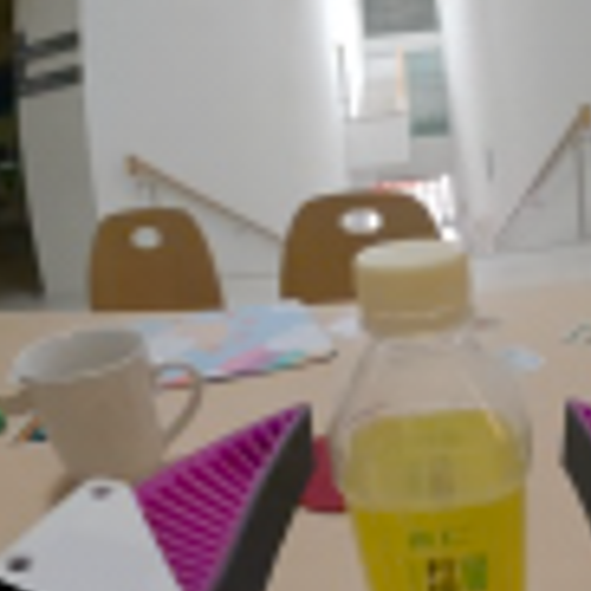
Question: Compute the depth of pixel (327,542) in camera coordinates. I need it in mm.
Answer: 290 mm

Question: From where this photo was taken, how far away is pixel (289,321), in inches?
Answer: 25.9 in

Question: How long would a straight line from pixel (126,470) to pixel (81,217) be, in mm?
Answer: 4022 mm

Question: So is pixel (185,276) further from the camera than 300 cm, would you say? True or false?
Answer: False

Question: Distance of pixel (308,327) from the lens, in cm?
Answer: 63.1 cm

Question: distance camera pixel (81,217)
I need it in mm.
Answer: 4014 mm

